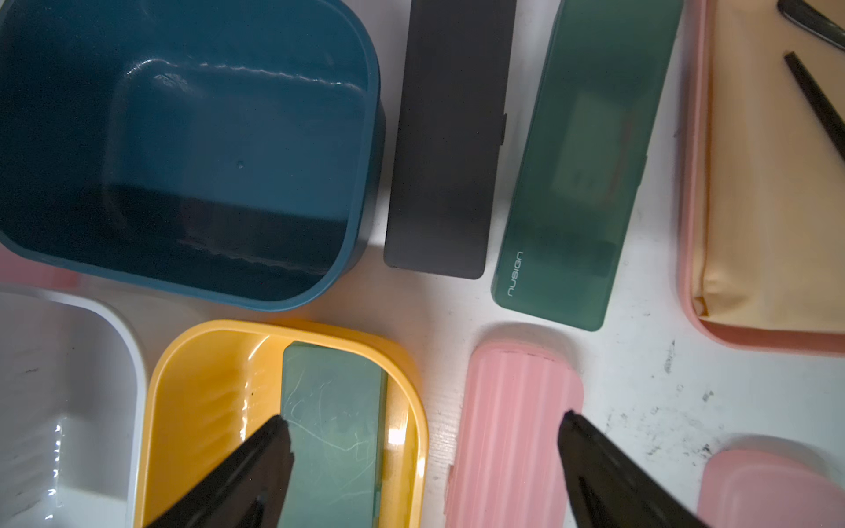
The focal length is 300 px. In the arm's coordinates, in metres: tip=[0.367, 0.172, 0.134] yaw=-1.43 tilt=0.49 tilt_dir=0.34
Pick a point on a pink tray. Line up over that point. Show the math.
Pink tray: at (690, 178)
Spot straight below the gripper: (442, 337)
Gap right in the image ~ 0.157 m
Gap up in the image ~ 0.102 m
Image right, in the arm's axes = (cos(yaw), sin(yaw)) = (cos(-1.43), sin(-1.43)) = (0.140, -0.990)
Image up, in the arm's axes = (-sin(yaw), cos(yaw)) = (0.990, 0.140)
Move = gap right * image right + gap up * image up = 0.157 * (0.140, -0.990) + 0.102 * (0.990, 0.140) = (0.123, -0.141) m
Target = tip + move = (0.367, 0.172) + (0.123, -0.141) = (0.490, 0.031) m
Distance to move = sqrt(0.123**2 + (-0.141)**2) = 0.187 m
Lined up before moving (within 0.02 m)? 0.187 >= 0.02, so no
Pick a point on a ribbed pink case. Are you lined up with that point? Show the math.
Ribbed pink case: at (512, 411)
Spot straight below the gripper: (442, 337)
Gap right in the image ~ 0.048 m
Gap up in the image ~ -0.042 m
Image right, in the arm's axes = (cos(yaw), sin(yaw)) = (cos(-1.43), sin(-1.43)) = (0.140, -0.990)
Image up, in the arm's axes = (-sin(yaw), cos(yaw)) = (0.990, 0.140)
Move = gap right * image right + gap up * image up = 0.048 * (0.140, -0.990) + (-0.042) * (0.990, 0.140) = (-0.035, -0.053) m
Target = tip + move = (0.367, 0.172) + (-0.035, -0.053) = (0.332, 0.119) m
Distance to move = sqrt((-0.035)**2 + (-0.053)**2) = 0.064 m
Lined up (within 0.02 m)? 0.064 >= 0.02, so no
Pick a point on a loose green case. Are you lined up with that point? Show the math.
Loose green case: at (580, 182)
Spot straight below the gripper: (442, 337)
Gap right in the image ~ 0.086 m
Gap up in the image ~ 0.098 m
Image right, in the arm's axes = (cos(yaw), sin(yaw)) = (cos(-1.43), sin(-1.43)) = (0.140, -0.990)
Image up, in the arm's axes = (-sin(yaw), cos(yaw)) = (0.990, 0.140)
Move = gap right * image right + gap up * image up = 0.086 * (0.140, -0.990) + 0.098 * (0.990, 0.140) = (0.109, -0.071) m
Target = tip + move = (0.367, 0.172) + (0.109, -0.071) = (0.476, 0.101) m
Distance to move = sqrt(0.109**2 + (-0.071)**2) = 0.130 m
Lined up (within 0.02 m)? 0.130 >= 0.02, so no
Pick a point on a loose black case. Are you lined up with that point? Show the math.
Loose black case: at (448, 137)
Spot straight below the gripper: (442, 337)
Gap right in the image ~ 0.004 m
Gap up in the image ~ 0.126 m
Image right, in the arm's axes = (cos(yaw), sin(yaw)) = (cos(-1.43), sin(-1.43)) = (0.140, -0.990)
Image up, in the arm's axes = (-sin(yaw), cos(yaw)) = (0.990, 0.140)
Move = gap right * image right + gap up * image up = 0.004 * (0.140, -0.990) + 0.126 * (0.990, 0.140) = (0.125, 0.014) m
Target = tip + move = (0.367, 0.172) + (0.125, 0.014) = (0.492, 0.186) m
Distance to move = sqrt(0.125**2 + 0.014**2) = 0.126 m
Lined up (within 0.02 m)? 0.126 >= 0.02, so no
